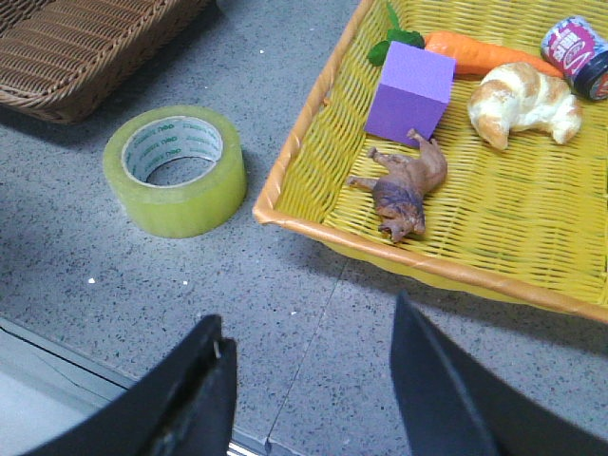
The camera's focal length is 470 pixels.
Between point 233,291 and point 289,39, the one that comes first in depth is point 233,291.
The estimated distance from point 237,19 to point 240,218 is 30.2 cm.
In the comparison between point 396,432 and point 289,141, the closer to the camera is point 396,432.
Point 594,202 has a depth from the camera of 39.6 cm.
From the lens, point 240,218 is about 40.1 cm away.
